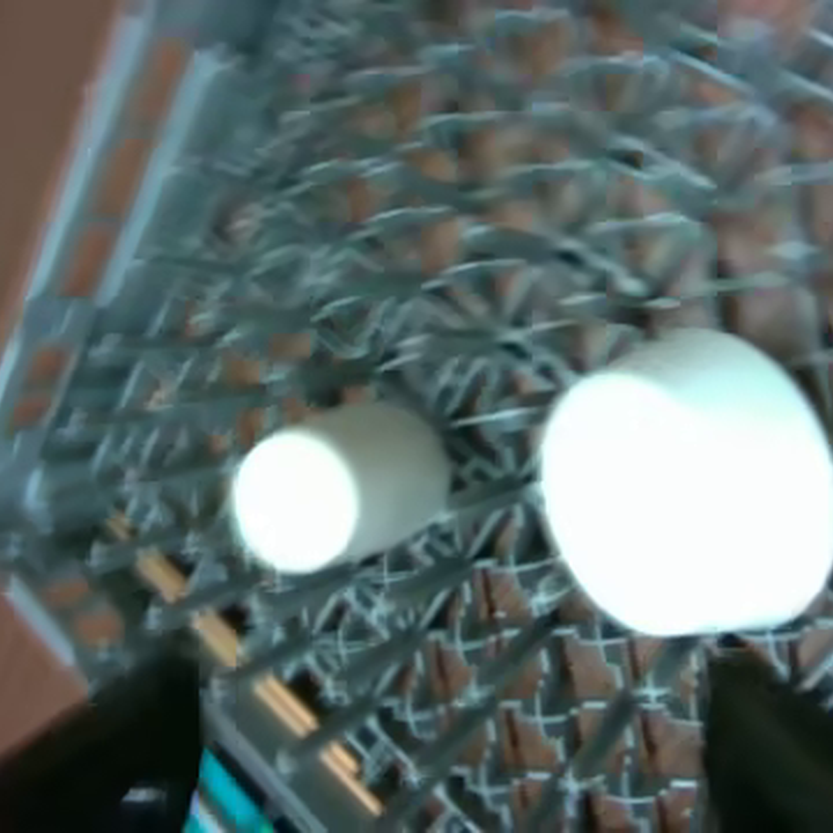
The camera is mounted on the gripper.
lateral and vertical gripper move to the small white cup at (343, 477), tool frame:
5cm to the left, 8cm down
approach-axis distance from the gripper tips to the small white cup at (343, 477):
20cm
